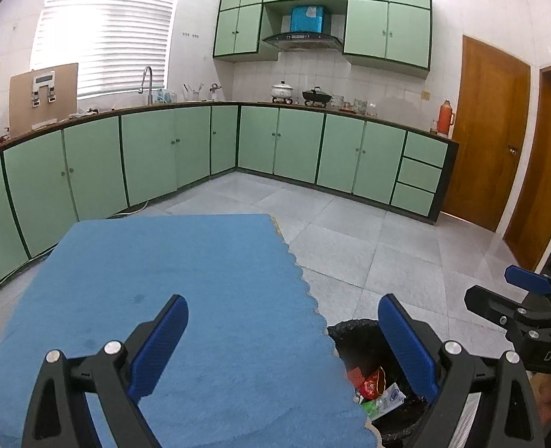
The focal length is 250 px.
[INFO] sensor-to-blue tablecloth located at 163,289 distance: 0.34 metres.
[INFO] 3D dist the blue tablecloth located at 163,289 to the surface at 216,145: 2.06 metres.
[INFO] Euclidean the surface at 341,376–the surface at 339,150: 2.01 metres.
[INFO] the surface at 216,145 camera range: 2.18 metres.
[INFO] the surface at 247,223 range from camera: 0.53 metres.
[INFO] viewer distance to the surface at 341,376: 0.24 metres.
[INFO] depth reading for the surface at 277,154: 2.30 metres.
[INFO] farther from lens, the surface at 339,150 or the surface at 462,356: The surface at 339,150.
